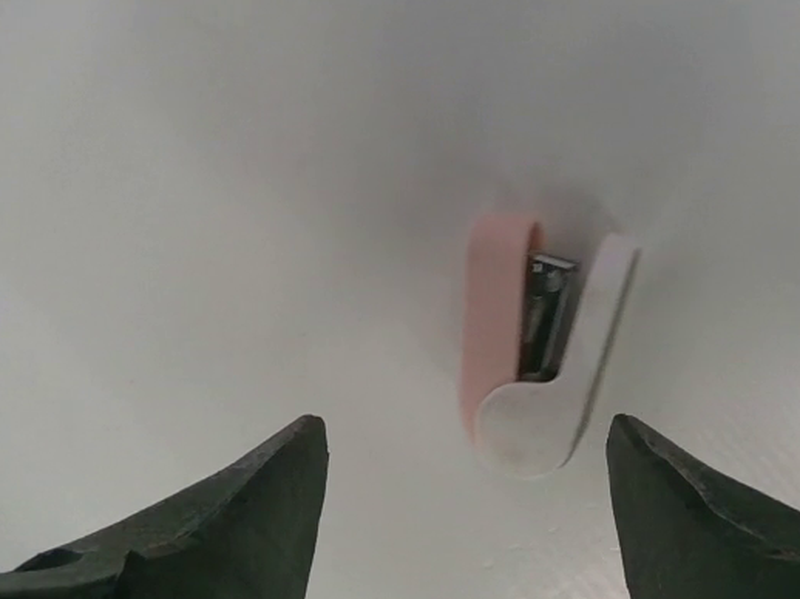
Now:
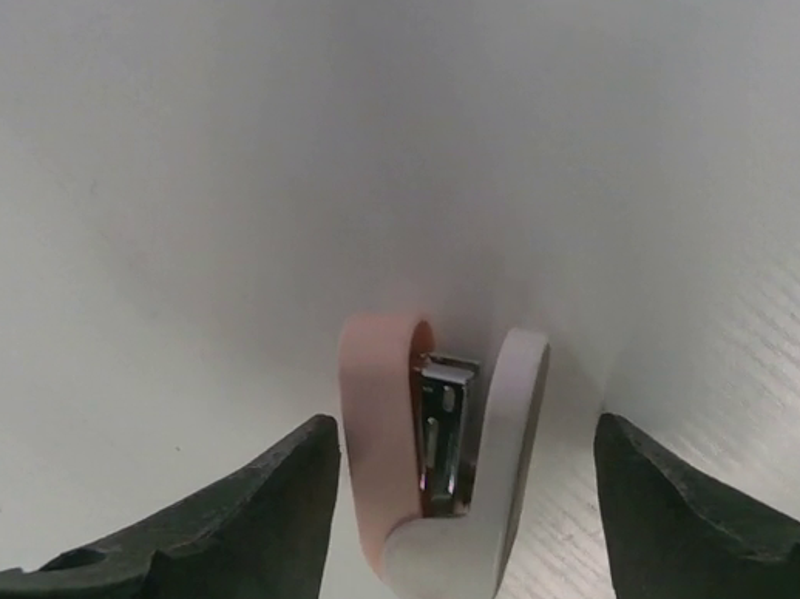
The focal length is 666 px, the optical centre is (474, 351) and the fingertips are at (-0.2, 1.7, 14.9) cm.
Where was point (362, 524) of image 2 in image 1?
[463, 387]
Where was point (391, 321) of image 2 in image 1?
[511, 220]
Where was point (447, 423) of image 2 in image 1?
[551, 301]
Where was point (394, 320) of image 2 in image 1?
[514, 219]
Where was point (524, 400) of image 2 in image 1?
[616, 288]
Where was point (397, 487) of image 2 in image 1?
[499, 355]
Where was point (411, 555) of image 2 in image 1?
[502, 415]
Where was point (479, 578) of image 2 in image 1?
[560, 436]
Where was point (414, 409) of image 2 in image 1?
[525, 285]
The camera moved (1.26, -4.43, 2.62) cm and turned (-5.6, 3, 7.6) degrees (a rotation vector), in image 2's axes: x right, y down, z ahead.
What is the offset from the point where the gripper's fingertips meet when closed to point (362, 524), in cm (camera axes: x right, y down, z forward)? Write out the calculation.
In image 1: (463, 387)
Lens distortion: small
Corrected for the turn = (463, 387) rotated by (5.6, -3, -7.6) degrees = (429, 325)
Disparity in y = 325 - 524 = -199 px
Pixels from centre = 325 - 351 = -26 px
Depth = (focal length * move down - pixels from centre * move ahead) / disparity = (666 * (-4.43) - (-26) * 2.62) / (-199) = (-2950.38 - (-68.12)) / (-199) = -2882.26 / (-199) = 14.5 cm
Right of the camera = (x - centre x) * depth / focal length = (362 - 474) * 14.5 / 666 = -2.4 cm
Down from the camera = (y - centre y) * depth / focal length = (524 - 351) * 14.5 / 666 = 3.8 cm
Offset = (right, down, depth) - fingertips = (-2.4, 3.8, 14.5) - (-0.2, 1.7, 14.9) = (-2.2, 2.1, -0.4) cm
Between the fingers? maybe
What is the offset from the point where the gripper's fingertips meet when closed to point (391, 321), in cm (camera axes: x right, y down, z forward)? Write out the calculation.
In image 1: (511, 220)
Lens distortion: small
Corrected for the turn = (511, 220) rotated by (5.6, -3, -7.6) degrees = (454, 150)
Disparity in y = 150 - 321 = -171 px
Pixels from centre = 150 - 351 = -201 px
Depth = (focal length * move down - pixels from centre * move ahead) / disparity = (666 * (-4.43) - (-201) * 2.62) / (-171) = (-2950.38 - (-526.62)) / (-171) = -2423.76 / (-171) = 14.2 cm
Right of the camera = (x - centre x) * depth / focal length = (391 - 474) * 14.2 / 666 = -1.8 cm
Down from the camera = (y - centre y) * depth / focal length = (321 - 351) * 14.2 / 666 = -0.6 cm
Offset = (right, down, depth) - fingertips = (-1.8, -0.6, 14.2) - (-0.2, 1.7, 14.9) = (-1.6, -2.3, -0.7) cm
Between the fingers? no
